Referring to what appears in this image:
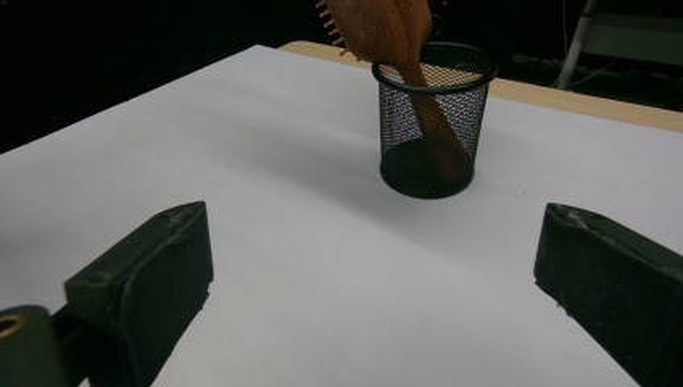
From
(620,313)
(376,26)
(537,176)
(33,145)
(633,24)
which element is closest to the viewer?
(620,313)

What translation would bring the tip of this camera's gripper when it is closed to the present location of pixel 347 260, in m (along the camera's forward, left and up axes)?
(0.139, 0.004, -0.042)

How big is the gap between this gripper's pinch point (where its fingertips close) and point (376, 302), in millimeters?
129

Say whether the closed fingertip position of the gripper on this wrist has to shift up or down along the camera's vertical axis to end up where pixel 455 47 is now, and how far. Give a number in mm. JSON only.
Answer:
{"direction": "up", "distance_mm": 121}

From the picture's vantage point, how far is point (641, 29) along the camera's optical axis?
129.1 centimetres

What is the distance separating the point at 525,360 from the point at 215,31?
978 millimetres

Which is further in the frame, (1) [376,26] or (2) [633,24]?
(2) [633,24]

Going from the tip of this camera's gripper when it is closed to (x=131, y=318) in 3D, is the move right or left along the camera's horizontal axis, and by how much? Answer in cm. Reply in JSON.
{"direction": "left", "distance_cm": 4.3}

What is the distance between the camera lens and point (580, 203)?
0.888 feet

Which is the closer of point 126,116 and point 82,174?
point 82,174

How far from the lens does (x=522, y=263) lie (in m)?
0.23

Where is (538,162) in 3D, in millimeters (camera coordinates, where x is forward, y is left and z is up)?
(312, -178, 28)

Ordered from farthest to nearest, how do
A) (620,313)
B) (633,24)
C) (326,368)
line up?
(633,24), (326,368), (620,313)

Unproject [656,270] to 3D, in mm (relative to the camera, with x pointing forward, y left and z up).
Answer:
(61, -55, -13)

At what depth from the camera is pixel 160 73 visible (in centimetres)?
82.6

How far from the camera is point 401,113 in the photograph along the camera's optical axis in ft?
0.82

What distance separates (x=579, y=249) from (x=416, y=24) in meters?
0.22

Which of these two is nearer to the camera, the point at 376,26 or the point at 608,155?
the point at 376,26

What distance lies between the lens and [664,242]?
237mm

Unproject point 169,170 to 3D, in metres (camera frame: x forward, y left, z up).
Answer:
(0.357, 0.174, 0.024)

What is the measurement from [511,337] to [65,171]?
1.451 ft

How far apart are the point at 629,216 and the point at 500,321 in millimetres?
141

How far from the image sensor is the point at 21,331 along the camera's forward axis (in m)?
0.05

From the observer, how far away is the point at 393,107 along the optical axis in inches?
9.92

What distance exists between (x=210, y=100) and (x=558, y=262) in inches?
18.55

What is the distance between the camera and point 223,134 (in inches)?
15.75

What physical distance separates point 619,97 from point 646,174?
5.460 ft
